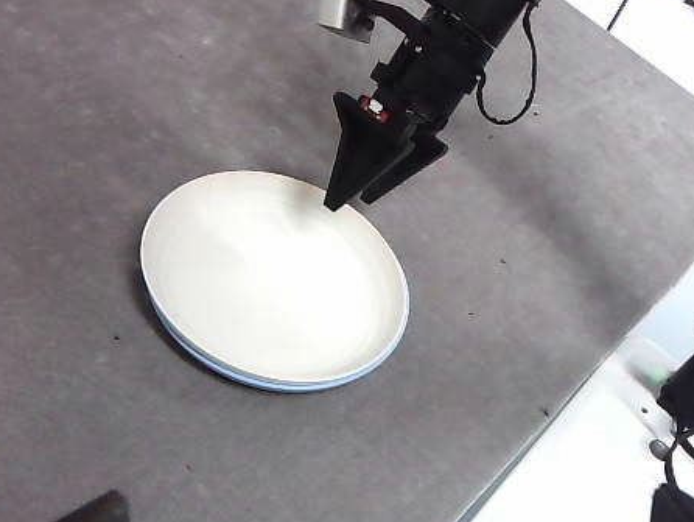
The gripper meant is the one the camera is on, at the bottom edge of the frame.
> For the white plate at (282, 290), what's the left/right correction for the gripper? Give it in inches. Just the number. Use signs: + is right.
-3.5
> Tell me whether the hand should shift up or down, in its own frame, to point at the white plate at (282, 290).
down
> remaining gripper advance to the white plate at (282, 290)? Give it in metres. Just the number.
0.427
